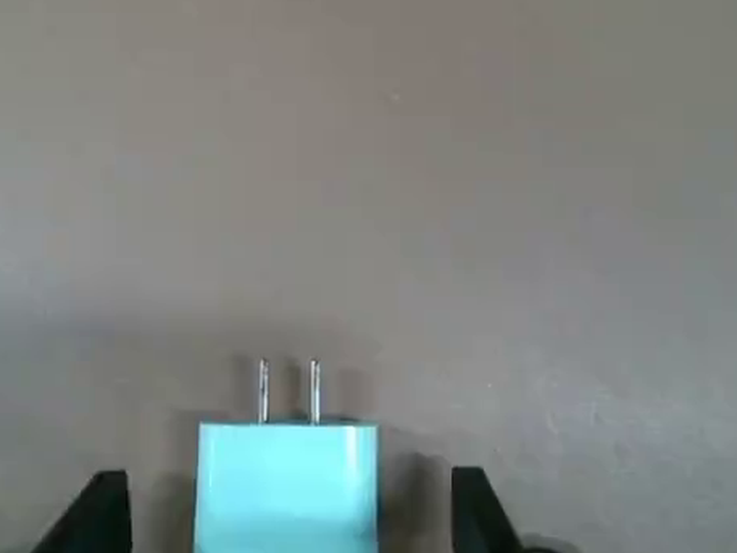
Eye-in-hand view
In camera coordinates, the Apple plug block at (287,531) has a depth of 0.141 m.
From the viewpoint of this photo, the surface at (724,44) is 0.193 m away.
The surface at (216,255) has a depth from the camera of 0.174 m.
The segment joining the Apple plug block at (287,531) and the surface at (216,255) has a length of 0.076 m.
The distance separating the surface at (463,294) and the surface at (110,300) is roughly 0.099 m.
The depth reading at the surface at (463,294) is 0.176 m.
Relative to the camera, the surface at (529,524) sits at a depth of 0.166 m.
